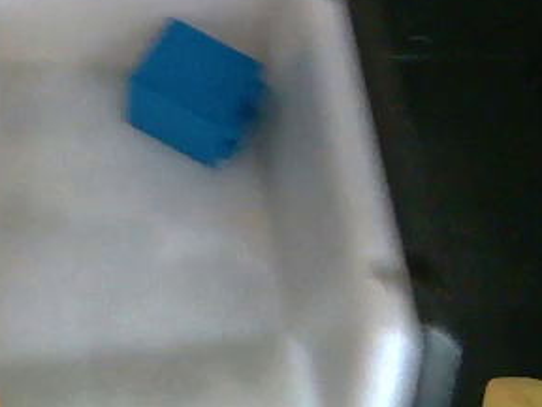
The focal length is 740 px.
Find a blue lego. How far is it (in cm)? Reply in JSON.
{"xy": [198, 91], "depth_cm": 25.3}
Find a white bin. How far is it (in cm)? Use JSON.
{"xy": [191, 332], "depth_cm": 24.9}
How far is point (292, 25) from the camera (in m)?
0.238
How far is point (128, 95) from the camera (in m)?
0.261
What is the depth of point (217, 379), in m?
0.244
